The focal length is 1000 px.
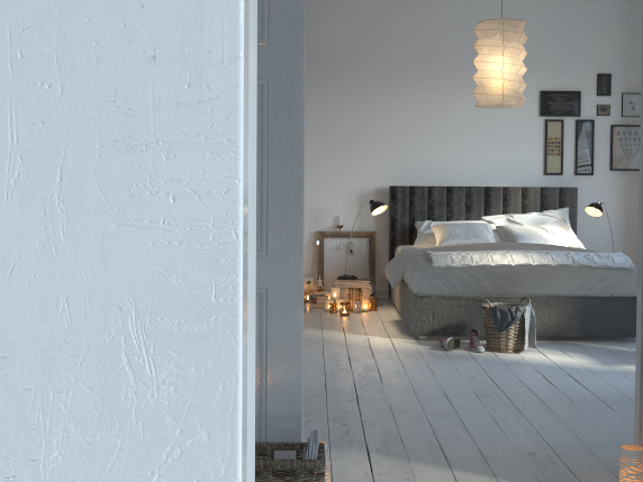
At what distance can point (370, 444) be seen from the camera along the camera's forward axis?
4325mm

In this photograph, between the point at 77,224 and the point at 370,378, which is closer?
the point at 77,224

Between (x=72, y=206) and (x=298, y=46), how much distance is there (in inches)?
120

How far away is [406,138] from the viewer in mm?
9045

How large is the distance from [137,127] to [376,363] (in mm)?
5832

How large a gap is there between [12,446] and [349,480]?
354 centimetres

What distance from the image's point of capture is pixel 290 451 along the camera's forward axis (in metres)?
3.46

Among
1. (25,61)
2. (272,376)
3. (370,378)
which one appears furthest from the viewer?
(370,378)

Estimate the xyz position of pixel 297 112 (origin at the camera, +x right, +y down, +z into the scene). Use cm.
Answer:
(-8, -44, 338)

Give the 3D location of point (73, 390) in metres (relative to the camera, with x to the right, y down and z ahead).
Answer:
(-0.10, 0.06, 0.39)

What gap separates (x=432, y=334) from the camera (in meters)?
6.95

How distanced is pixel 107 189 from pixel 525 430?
4.40 meters

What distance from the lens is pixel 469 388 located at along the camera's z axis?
546 cm

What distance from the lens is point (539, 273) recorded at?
22.7 ft

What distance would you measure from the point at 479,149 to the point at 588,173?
1010mm

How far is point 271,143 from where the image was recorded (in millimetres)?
3387

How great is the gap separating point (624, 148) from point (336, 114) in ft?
8.64

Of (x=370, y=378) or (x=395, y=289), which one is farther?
(x=395, y=289)

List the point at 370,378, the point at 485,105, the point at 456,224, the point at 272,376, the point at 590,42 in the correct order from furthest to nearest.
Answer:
the point at 590,42 → the point at 456,224 → the point at 485,105 → the point at 370,378 → the point at 272,376

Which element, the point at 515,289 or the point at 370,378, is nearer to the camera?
the point at 370,378

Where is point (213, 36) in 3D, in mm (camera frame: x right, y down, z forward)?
(-42, -79, 383)

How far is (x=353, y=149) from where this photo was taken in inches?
356

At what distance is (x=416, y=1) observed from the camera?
8960 mm
